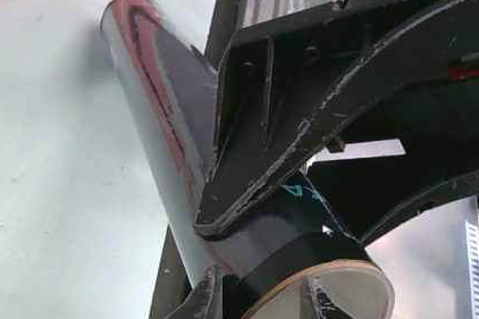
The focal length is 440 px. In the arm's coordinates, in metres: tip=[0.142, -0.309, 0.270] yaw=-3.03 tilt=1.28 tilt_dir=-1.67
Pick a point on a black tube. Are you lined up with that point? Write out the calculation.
Black tube: pixel (293, 240)
Going straight down, the gripper lands at: (265, 268)
Gap right in the picture ~ 0.004 m
Gap up in the picture ~ 0.009 m
Picture right, in the arm's axes = (cos(yaw), sin(yaw)) = (cos(-3.03), sin(-3.03)) = (-0.994, -0.111)
Picture up, in the arm's axes = (-sin(yaw), cos(yaw)) = (0.111, -0.994)
Move = gap right * picture right + gap up * picture up = 0.004 * (-0.994, -0.111) + 0.009 * (0.111, -0.994) = (-0.003, -0.009) m
Target = tip + move = (0.142, -0.309) + (-0.003, -0.009) = (0.139, -0.318) m
Distance to move = sqrt((-0.003)**2 + (-0.009)**2) = 0.009 m
Lined up (within 0.02 m)? 0.009 < 0.02, so yes
